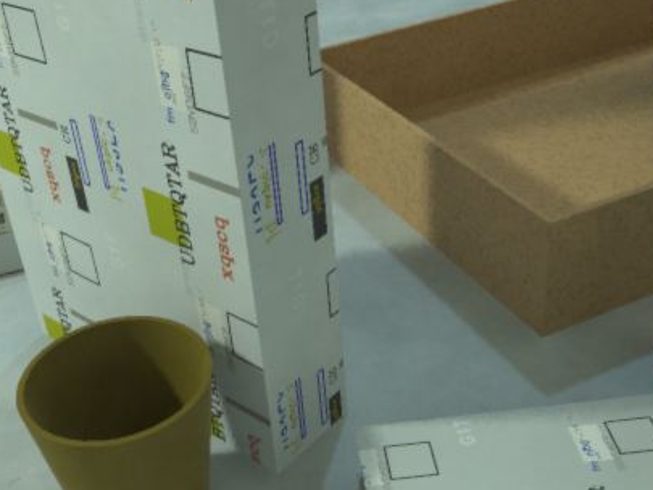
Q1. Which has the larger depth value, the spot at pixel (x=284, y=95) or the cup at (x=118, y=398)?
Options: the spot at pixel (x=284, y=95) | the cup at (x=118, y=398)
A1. the cup at (x=118, y=398)

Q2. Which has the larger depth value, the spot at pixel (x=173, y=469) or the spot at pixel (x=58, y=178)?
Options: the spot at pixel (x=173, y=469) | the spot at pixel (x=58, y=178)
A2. the spot at pixel (x=58, y=178)

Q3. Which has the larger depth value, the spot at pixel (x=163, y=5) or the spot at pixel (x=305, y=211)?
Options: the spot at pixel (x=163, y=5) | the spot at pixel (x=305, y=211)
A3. the spot at pixel (x=305, y=211)

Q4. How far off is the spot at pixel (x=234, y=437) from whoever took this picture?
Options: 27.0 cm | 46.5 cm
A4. 46.5 cm

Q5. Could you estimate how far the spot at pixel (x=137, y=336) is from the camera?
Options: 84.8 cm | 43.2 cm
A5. 43.2 cm

